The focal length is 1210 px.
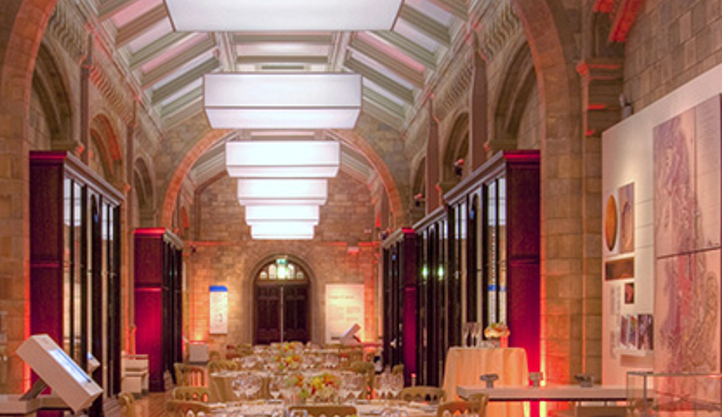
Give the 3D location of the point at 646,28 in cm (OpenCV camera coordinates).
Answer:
(261, -164, 1123)

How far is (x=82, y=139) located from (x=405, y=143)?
10.6 meters

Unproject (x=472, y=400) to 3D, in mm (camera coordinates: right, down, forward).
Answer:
(735, 1264, 8038)

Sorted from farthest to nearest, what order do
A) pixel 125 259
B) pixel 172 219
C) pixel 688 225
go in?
pixel 172 219 → pixel 125 259 → pixel 688 225

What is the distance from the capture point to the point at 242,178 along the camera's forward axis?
20.4 m

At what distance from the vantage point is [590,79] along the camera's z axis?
12.0m

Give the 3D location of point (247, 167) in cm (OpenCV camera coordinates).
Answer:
(-171, -61, 1814)

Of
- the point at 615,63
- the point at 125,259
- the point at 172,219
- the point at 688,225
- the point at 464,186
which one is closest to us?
the point at 688,225

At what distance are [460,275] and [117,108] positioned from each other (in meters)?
6.95

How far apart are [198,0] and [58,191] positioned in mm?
3854

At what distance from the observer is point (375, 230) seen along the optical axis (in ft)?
109

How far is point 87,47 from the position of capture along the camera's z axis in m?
16.8

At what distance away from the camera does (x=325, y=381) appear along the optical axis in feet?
26.4

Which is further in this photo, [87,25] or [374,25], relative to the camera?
[87,25]

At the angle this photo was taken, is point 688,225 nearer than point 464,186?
Yes

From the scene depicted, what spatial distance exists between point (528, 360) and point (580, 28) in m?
3.43

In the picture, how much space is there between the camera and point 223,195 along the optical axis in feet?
113

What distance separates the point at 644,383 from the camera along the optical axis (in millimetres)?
6070

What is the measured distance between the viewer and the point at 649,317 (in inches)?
414

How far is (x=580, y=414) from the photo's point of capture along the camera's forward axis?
9.16 meters

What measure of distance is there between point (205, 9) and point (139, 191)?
51.6ft

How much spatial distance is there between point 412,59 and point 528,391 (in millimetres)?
12045
